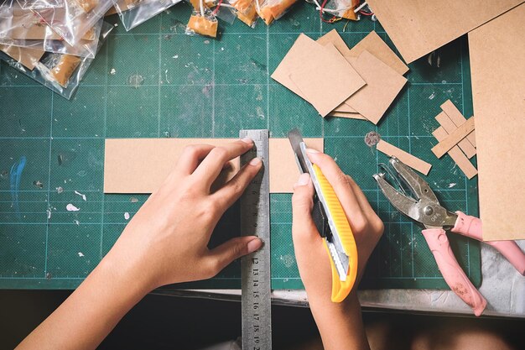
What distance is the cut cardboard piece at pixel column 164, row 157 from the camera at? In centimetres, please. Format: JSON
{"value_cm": 46.1}
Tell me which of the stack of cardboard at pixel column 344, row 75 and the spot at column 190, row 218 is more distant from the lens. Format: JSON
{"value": "stack of cardboard at pixel column 344, row 75"}
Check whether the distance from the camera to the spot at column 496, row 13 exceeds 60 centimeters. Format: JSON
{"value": false}
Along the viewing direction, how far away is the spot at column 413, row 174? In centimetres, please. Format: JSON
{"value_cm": 45.0}
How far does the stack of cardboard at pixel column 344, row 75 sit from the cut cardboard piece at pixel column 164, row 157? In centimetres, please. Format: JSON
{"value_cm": 18.1}
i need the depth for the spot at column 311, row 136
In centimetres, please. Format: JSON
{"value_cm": 46.7}
